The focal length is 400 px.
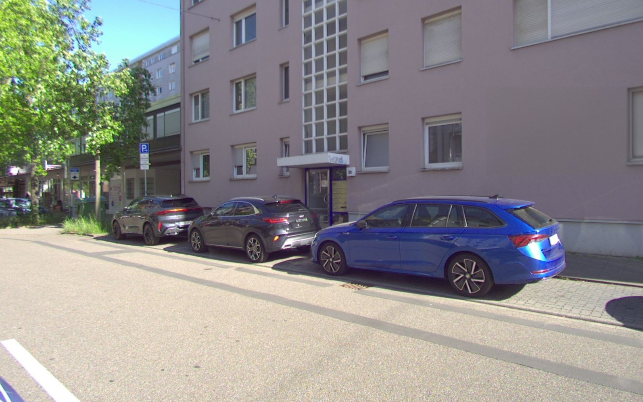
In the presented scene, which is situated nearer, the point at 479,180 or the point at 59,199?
the point at 479,180

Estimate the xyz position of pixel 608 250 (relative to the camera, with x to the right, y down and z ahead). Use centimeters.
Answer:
(603, 100, 850)

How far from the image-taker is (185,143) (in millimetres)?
19745

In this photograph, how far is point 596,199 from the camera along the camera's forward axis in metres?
8.57

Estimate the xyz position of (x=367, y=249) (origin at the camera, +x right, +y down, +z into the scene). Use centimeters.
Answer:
(82, 84, 719)

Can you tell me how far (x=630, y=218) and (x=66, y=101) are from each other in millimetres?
20497

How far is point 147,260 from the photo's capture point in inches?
395

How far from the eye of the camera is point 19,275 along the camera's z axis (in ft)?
26.5

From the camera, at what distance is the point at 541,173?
30.5 feet

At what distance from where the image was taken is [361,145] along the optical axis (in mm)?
12866

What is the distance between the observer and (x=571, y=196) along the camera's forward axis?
8898 mm

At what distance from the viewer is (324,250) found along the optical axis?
7.84 m

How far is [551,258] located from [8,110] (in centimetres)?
2800

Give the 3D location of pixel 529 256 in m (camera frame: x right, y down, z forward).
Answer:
(2.87, 0.74, 5.57)

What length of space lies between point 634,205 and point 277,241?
7412mm

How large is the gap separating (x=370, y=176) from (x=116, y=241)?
9607 mm

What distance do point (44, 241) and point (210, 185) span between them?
660cm

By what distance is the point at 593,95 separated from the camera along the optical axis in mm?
8733

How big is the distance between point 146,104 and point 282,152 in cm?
906

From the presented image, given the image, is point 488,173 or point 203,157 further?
point 203,157

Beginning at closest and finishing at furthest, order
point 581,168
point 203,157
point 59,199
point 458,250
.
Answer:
point 458,250 → point 581,168 → point 203,157 → point 59,199

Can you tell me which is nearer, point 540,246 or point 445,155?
point 540,246

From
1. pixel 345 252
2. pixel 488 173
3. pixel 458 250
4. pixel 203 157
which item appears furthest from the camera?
pixel 203 157
